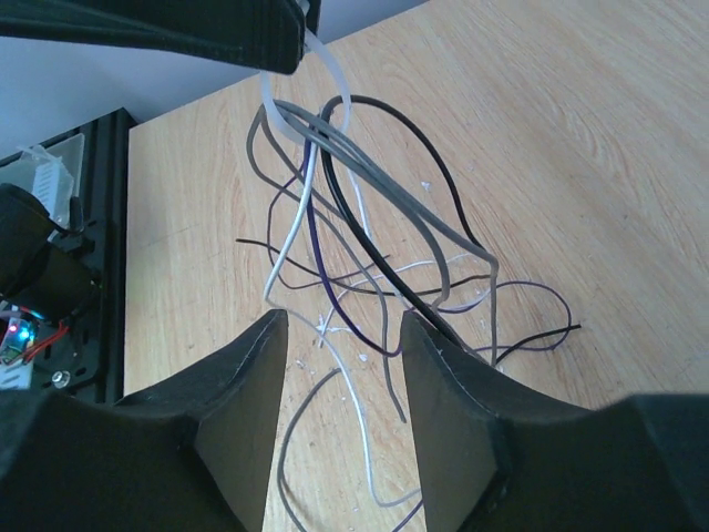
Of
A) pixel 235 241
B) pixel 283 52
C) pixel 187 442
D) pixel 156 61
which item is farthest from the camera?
pixel 156 61

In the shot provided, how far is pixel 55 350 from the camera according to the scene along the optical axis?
1.293 feet

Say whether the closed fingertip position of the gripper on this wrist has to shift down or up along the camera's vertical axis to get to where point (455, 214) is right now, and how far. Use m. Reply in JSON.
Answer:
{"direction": "up", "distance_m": 0.065}

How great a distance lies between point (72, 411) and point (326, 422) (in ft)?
0.959

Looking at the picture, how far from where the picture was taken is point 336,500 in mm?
286

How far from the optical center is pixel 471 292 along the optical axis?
1.107 feet

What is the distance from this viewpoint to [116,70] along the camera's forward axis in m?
0.573

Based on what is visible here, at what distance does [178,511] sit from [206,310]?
0.348 meters

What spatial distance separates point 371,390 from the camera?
1.042 ft

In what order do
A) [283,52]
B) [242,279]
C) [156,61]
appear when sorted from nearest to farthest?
[283,52] → [242,279] → [156,61]

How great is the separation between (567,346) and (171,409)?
29.3 centimetres

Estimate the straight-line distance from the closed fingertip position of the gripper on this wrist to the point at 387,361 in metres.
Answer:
0.186

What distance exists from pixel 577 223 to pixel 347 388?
0.730 feet

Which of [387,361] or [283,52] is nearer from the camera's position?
[283,52]

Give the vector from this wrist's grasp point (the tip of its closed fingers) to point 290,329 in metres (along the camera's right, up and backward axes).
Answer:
(-0.049, -0.033, -0.212)

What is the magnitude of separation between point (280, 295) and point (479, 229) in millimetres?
178

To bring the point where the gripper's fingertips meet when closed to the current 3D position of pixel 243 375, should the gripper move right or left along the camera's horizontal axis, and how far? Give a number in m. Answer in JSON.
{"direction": "left", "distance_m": 0.018}

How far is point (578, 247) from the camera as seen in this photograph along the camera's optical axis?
0.334 m

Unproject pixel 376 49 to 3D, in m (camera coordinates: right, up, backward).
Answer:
(0.023, 0.269, -0.531)

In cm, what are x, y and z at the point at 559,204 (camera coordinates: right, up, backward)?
(16.7, 5.3, -35.7)

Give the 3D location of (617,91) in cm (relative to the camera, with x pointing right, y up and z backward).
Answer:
(24.3, 16.5, -40.1)

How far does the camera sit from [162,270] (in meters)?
0.431

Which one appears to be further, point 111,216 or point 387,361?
point 111,216

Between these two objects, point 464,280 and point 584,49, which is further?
point 584,49

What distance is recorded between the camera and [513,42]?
0.473 metres

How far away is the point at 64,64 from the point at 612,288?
0.668 meters

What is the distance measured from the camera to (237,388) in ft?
0.272
